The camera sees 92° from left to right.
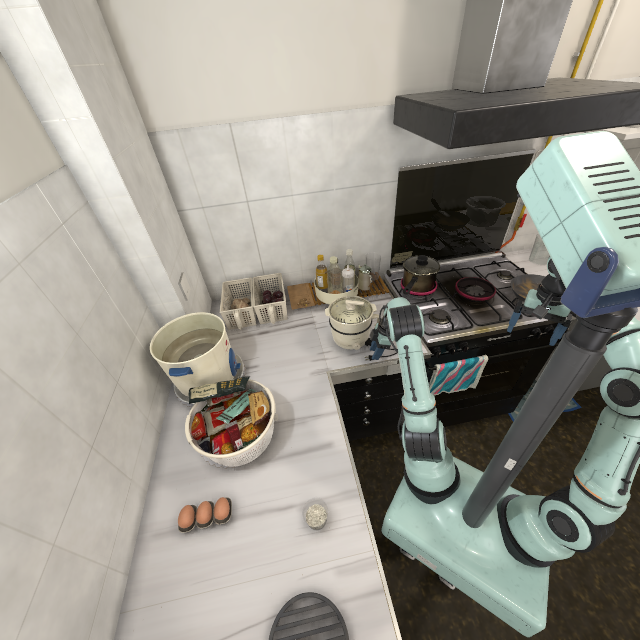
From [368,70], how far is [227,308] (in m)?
1.167

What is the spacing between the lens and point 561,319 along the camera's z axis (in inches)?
30.42

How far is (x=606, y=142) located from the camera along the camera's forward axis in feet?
1.342

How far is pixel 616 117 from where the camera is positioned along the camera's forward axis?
0.962 m

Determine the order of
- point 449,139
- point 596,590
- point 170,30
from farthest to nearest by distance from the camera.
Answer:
point 596,590 > point 170,30 > point 449,139

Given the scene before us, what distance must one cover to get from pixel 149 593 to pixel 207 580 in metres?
0.143

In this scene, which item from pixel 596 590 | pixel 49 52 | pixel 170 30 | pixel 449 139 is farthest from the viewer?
pixel 596 590

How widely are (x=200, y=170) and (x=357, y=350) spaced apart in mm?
996

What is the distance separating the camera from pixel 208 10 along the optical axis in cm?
98.1

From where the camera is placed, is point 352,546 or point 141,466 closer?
point 352,546

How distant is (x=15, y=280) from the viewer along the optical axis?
616 mm

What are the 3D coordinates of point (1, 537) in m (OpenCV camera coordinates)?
(-0.525, 0.359, 0.505)

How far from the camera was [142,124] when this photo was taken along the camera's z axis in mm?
1119

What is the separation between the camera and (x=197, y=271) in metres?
1.498

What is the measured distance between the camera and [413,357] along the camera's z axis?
791 mm

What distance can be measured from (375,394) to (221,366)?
0.805 metres

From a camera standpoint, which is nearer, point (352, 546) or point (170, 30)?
point (352, 546)

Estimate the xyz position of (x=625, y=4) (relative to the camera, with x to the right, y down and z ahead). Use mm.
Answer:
(1165, -1203, 1169)

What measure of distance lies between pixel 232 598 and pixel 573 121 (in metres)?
1.644

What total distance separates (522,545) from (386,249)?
4.331ft

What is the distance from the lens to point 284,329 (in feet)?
4.797

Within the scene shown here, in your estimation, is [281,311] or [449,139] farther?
[281,311]

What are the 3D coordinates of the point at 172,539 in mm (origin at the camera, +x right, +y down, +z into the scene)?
(-409, 608, 849)
